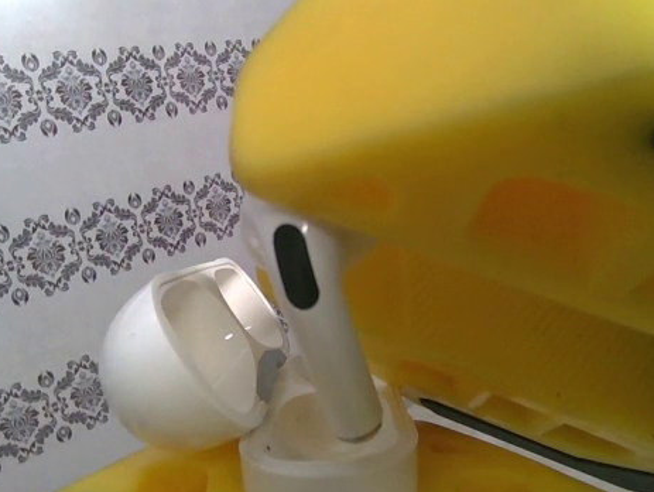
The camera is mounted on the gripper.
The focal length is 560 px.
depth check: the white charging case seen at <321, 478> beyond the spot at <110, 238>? no
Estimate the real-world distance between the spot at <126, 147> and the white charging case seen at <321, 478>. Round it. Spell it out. fifty-two centimetres
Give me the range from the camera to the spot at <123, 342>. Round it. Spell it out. six centimetres
